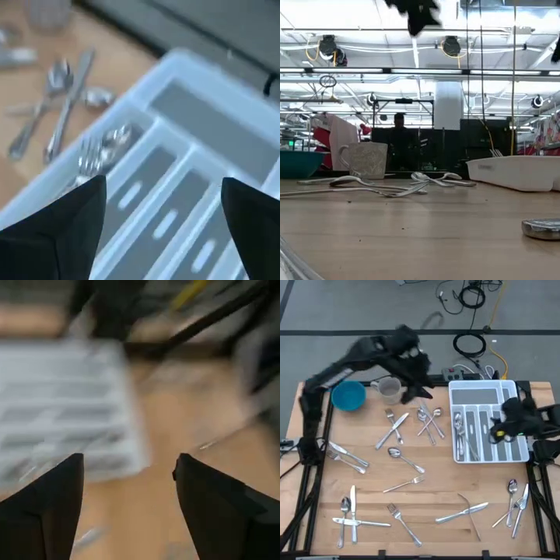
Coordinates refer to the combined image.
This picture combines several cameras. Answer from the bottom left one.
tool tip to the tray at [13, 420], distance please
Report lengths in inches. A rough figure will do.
~16 inches
